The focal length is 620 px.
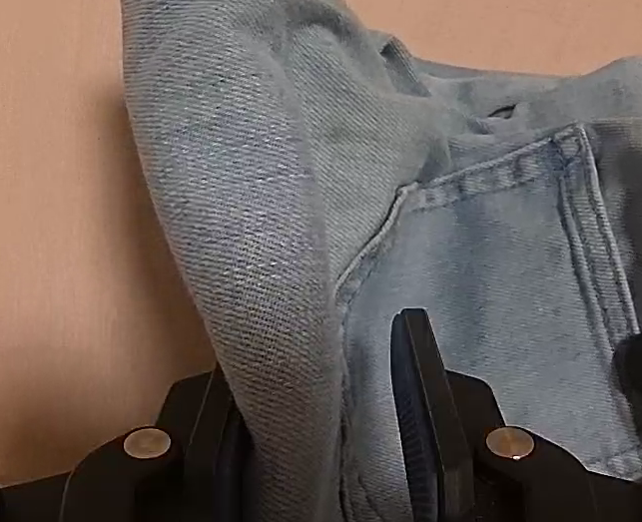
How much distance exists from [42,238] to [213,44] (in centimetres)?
11.9

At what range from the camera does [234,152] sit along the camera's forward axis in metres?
0.107

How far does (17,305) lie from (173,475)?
13.3cm

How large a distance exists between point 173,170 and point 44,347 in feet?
0.362

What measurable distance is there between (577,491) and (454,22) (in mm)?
290

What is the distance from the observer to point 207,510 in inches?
2.92

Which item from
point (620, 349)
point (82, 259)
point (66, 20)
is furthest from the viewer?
point (66, 20)

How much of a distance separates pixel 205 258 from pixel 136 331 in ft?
0.342

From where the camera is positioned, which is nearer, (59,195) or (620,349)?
(620,349)

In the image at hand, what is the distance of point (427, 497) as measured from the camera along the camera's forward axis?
78 millimetres

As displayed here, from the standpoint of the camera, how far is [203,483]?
0.078m

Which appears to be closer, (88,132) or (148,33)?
(148,33)

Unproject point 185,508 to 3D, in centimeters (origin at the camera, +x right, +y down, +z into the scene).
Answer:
(-1.7, 3.2, 7.4)

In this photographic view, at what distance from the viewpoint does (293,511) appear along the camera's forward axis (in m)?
0.101

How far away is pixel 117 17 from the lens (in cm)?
24.2

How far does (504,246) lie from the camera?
17.8 cm

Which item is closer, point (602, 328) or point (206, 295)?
point (206, 295)

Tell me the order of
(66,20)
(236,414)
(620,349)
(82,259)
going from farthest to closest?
(66,20) → (82,259) → (620,349) → (236,414)

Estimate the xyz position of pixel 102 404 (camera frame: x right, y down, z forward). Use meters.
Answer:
(-0.067, 0.046, 0.182)

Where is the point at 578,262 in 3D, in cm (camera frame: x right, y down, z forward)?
(7.6, 0.2, 17.4)

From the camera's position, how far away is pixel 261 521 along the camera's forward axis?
0.099 m

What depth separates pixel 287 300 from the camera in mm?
106

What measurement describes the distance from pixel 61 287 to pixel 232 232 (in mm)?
113
